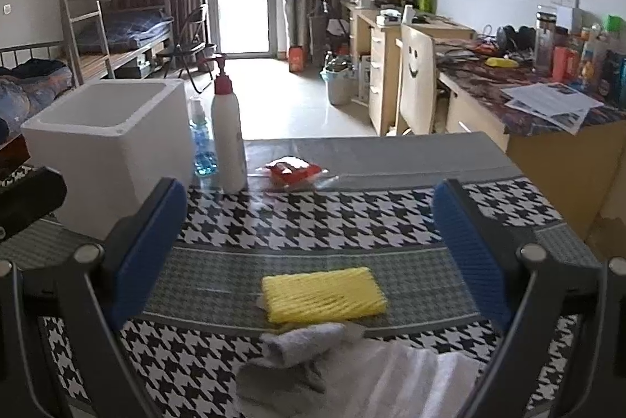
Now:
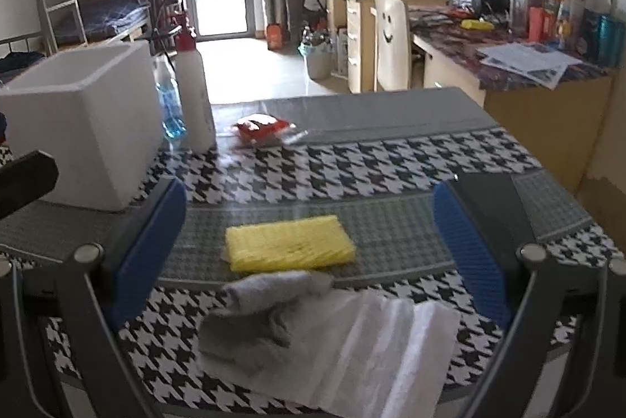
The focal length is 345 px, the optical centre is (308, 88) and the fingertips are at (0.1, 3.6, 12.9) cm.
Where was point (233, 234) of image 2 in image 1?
[270, 284]
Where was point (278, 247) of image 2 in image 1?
[314, 298]
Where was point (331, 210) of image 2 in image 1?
[362, 261]
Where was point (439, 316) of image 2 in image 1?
[460, 365]
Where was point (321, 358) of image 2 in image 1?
[352, 403]
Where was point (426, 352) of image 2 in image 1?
[447, 399]
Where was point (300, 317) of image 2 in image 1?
[333, 364]
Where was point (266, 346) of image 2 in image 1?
[303, 393]
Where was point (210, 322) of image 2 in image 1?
[250, 370]
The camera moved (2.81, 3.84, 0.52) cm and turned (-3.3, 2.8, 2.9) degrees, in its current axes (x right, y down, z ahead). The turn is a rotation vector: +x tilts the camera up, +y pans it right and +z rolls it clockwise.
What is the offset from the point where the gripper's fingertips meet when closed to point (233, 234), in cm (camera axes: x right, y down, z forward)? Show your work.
Same point in image 1: (270, 284)
Lens distortion: too large to triangulate
Depth by eye: about 30.5 cm
Right of the camera: about -7.3 cm
Down from the camera: about 14.0 cm
From the fingertips = (right, down, depth) - fingertips = (-7.3, 14.0, 30.5) - (0.1, 3.6, 12.9) = (-7.4, 10.4, 17.6) cm
Between the fingers? no
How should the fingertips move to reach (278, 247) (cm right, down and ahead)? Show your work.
Same point in image 1: (314, 298)
Lens distortion: too large to triangulate
Depth by eye: about 28.6 cm
Right of the camera: about -2.7 cm
Down from the camera: about 14.3 cm
From the fingertips = (right, down, depth) - fingertips = (-2.7, 14.3, 28.6) - (0.1, 3.6, 12.9) = (-2.8, 10.7, 15.7) cm
Between the fingers? no
